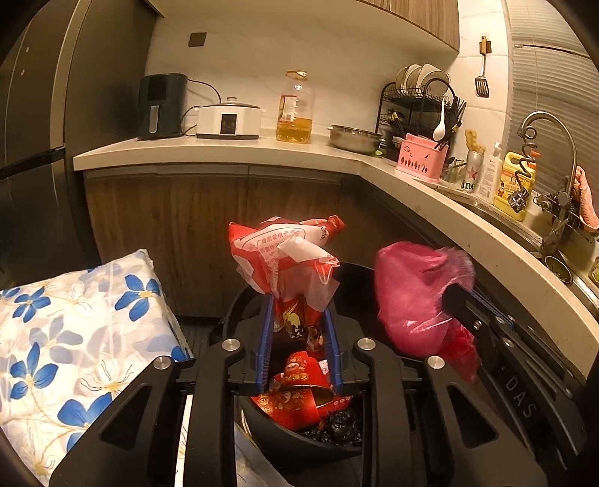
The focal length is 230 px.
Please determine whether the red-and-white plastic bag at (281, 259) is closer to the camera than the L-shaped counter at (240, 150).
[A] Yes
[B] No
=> A
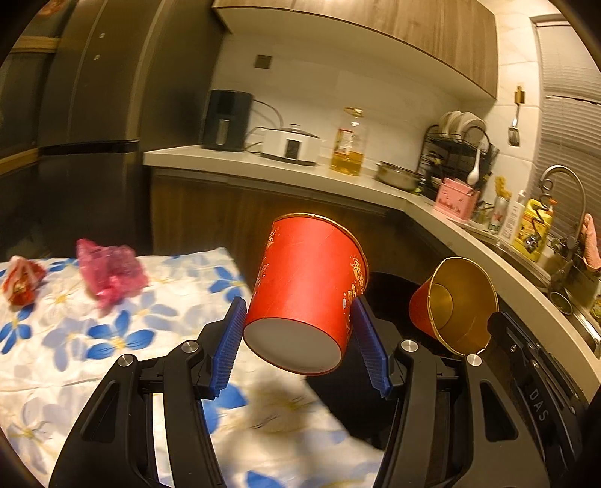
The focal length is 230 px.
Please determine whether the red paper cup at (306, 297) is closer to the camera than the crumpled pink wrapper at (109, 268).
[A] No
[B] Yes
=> B
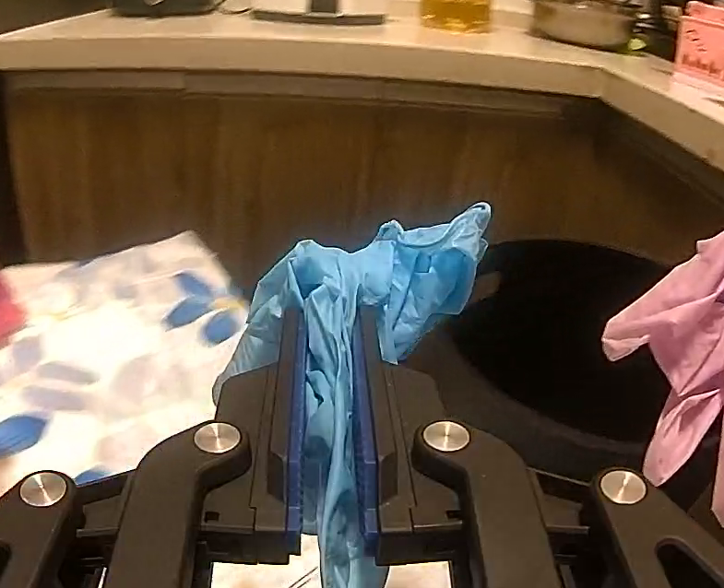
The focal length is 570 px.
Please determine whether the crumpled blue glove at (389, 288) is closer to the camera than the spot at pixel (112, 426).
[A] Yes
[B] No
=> A
